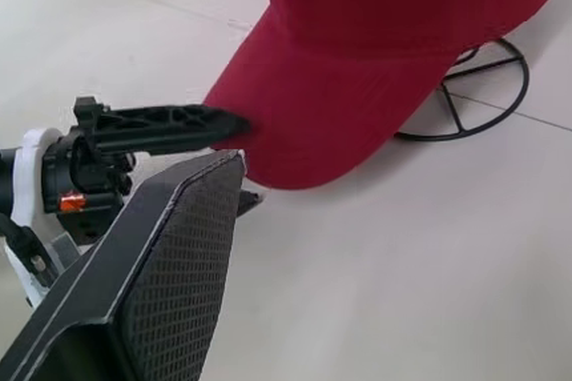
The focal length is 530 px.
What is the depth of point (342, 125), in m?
0.298
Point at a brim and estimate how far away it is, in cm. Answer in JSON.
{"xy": [319, 111], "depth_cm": 29.7}
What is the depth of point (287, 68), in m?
0.298
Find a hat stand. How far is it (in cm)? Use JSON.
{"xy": [518, 57], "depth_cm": 39.4}
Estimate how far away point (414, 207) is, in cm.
31.8
